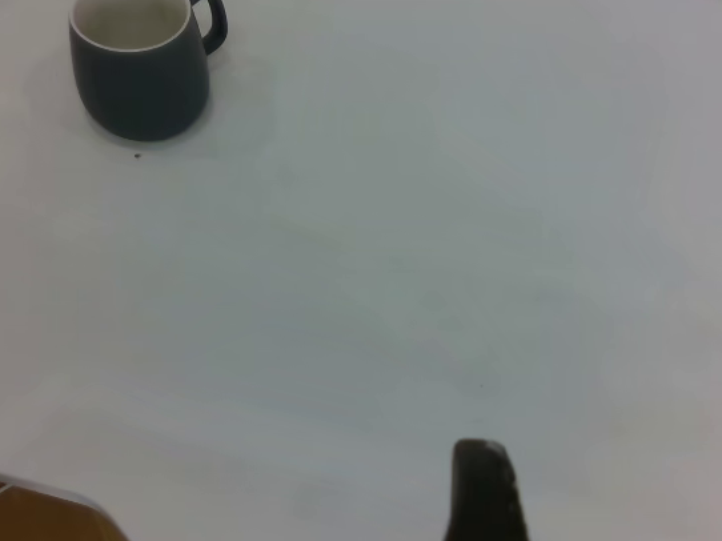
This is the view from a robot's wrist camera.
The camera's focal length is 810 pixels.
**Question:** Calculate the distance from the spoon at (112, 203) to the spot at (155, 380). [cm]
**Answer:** No spoon in this image

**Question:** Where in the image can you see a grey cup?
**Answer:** (139, 60)

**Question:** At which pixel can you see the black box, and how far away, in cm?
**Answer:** Black box not visible

